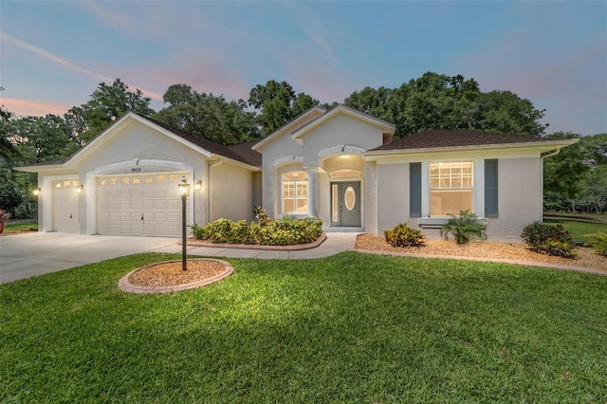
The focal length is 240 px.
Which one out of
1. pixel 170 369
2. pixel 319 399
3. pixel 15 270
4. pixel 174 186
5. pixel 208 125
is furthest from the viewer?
pixel 208 125

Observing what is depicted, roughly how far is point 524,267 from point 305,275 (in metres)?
5.11

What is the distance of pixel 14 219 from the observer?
68.5 feet

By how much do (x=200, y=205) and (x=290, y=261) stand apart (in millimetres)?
5496

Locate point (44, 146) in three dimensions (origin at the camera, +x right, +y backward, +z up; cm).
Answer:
(-2779, -2519, 594)

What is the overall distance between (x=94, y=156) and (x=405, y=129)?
21415 millimetres

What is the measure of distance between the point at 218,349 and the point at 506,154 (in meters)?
10.1

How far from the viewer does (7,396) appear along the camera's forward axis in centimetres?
207

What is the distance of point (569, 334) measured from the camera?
2920 millimetres

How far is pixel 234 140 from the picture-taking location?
79.6 feet

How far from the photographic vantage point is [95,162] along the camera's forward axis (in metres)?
11.0

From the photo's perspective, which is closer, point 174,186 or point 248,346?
point 248,346

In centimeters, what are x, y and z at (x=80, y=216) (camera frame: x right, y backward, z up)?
(-1051, -1106, -69)

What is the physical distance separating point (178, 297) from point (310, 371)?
2816 mm

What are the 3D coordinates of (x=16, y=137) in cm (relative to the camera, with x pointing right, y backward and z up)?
(-2938, -2408, 656)

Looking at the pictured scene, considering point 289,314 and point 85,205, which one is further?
point 85,205

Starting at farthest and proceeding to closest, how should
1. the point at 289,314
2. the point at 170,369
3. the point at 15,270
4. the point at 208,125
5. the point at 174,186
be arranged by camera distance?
the point at 208,125 → the point at 174,186 → the point at 15,270 → the point at 289,314 → the point at 170,369

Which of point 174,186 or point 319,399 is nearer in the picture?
point 319,399

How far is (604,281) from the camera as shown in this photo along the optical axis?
15.4ft

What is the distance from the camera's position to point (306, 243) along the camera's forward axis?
8.01 metres

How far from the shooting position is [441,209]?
10.4 metres

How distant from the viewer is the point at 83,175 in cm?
1110

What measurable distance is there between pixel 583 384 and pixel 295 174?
11004mm
